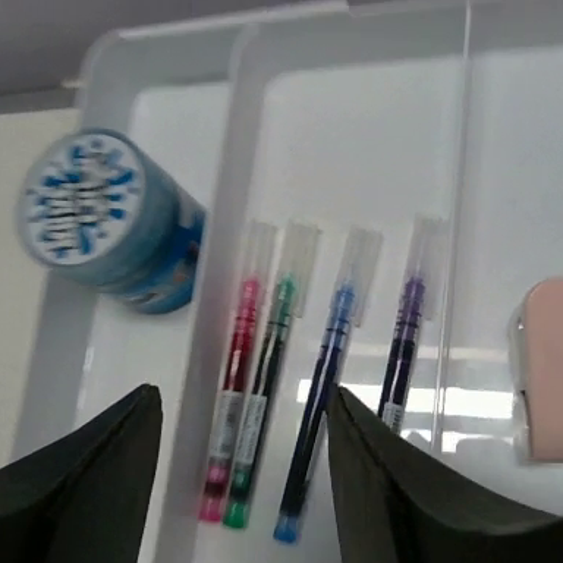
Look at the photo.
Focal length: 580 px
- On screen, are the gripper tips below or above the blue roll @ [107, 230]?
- below
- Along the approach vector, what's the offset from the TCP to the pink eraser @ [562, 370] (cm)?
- 3.2 centimeters
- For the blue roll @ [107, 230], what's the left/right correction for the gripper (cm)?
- 5.8 centimeters to the left
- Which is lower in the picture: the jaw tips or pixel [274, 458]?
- pixel [274, 458]
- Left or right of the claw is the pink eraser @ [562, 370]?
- right
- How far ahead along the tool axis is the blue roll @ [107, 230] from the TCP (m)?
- 0.095 meters
